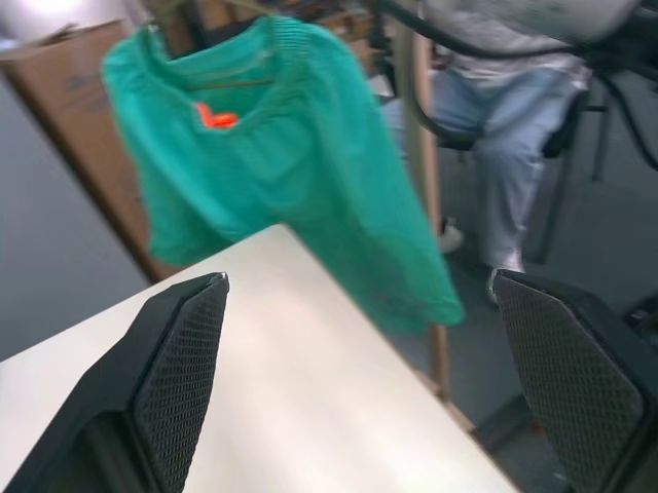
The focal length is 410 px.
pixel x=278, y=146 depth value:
0.418 metres.
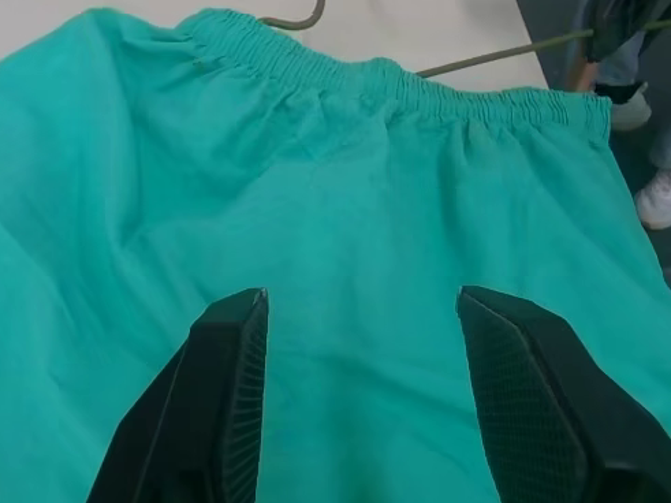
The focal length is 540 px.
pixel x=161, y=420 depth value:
0.066 metres.
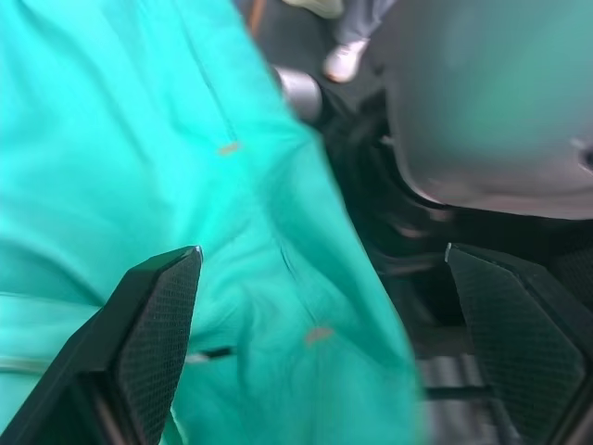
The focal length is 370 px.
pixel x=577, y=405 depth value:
0.061 metres.
